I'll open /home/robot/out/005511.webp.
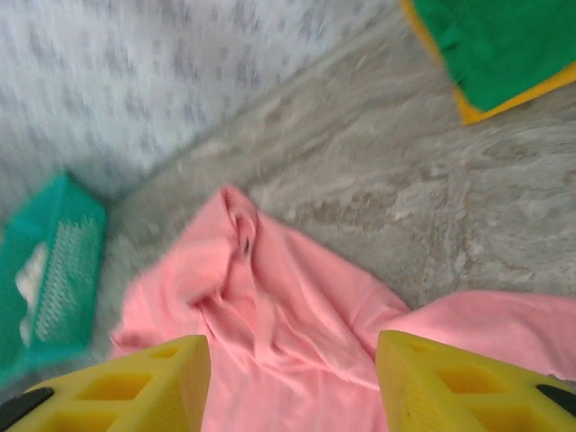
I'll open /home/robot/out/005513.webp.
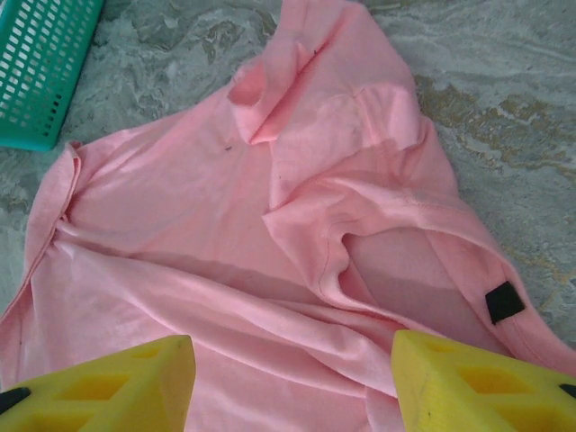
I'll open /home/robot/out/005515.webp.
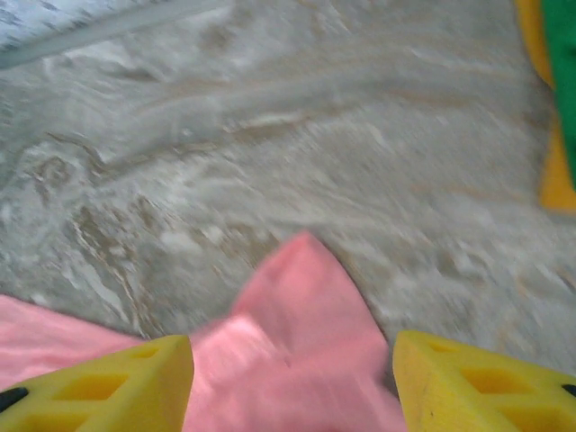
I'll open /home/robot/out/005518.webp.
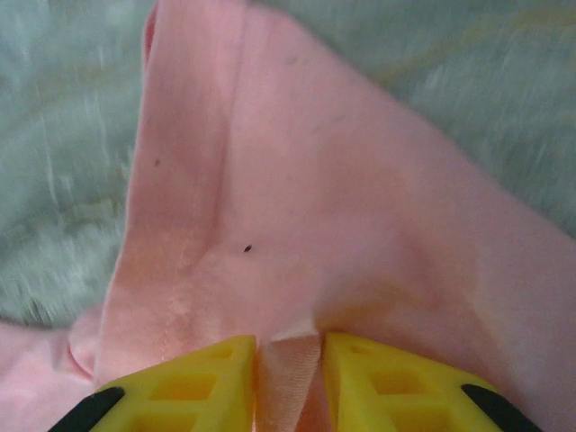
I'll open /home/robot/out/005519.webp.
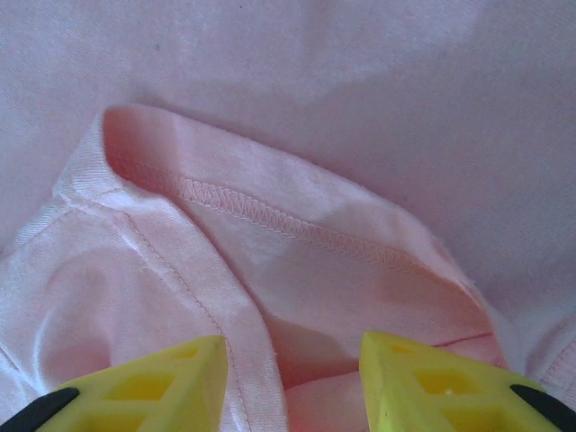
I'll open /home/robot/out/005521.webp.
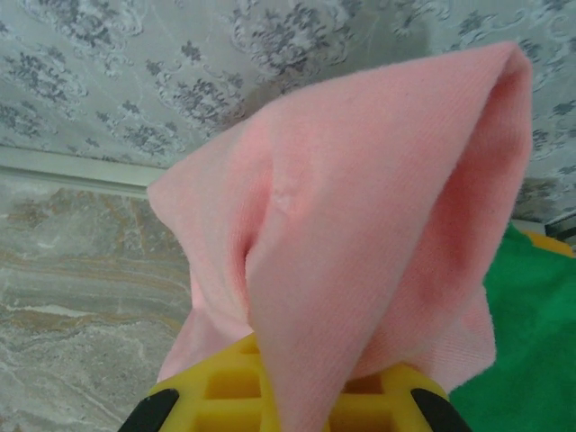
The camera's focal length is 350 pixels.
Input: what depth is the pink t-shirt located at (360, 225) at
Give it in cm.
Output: ~6.5 cm.
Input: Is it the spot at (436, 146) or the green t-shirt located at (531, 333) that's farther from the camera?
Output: The green t-shirt located at (531, 333).
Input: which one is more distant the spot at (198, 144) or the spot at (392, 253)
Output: The spot at (198, 144).
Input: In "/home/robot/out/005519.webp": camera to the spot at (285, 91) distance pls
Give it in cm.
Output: ~9.1 cm.
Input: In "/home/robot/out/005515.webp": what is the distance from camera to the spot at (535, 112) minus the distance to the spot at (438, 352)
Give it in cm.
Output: ~11.8 cm.
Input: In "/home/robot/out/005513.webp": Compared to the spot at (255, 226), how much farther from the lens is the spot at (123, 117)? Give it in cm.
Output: ~12.5 cm.
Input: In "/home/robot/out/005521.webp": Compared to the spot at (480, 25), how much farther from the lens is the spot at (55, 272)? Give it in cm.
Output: ~12.7 cm.
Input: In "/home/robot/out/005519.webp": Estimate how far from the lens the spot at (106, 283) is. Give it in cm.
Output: ~12.2 cm.
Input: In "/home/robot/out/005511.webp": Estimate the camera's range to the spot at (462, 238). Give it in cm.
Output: ~29.5 cm.
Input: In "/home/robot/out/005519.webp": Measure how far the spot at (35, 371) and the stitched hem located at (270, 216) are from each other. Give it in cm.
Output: ~10.7 cm.
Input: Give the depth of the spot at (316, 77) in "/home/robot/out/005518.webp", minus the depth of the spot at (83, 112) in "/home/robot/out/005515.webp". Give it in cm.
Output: -24.4 cm.
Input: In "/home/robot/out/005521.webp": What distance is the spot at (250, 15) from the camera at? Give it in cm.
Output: ~18.0 cm.
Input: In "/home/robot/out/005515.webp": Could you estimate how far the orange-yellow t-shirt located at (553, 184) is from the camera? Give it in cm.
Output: ~17.6 cm.
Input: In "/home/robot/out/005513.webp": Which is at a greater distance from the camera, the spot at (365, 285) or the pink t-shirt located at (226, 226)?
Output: The pink t-shirt located at (226, 226).
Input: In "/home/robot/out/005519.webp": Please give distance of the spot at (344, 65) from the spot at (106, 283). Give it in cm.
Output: ~10.4 cm.
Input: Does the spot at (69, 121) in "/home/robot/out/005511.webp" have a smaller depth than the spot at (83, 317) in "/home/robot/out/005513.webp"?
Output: No.
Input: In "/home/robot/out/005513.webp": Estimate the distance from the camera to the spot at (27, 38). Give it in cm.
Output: ~40.9 cm.
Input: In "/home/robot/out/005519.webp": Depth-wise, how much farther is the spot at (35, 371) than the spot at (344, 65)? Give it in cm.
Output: ~4.0 cm.
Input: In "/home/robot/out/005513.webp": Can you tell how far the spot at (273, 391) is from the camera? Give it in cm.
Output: ~24.4 cm.
